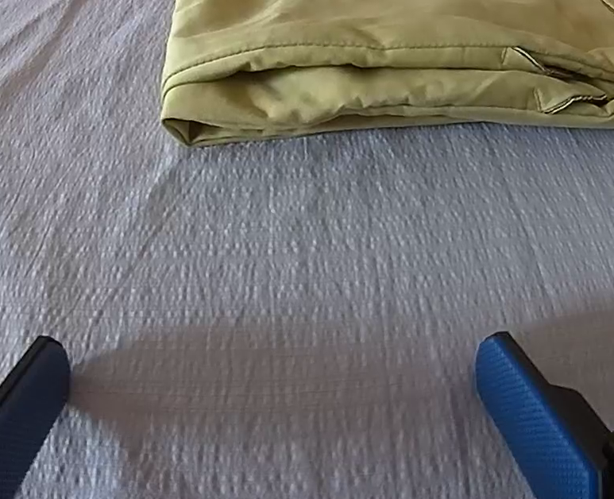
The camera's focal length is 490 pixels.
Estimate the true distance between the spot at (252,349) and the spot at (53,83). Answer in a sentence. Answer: The straight-line distance between the spot at (252,349) and the spot at (53,83) is 0.146 metres.
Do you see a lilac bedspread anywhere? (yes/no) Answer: yes
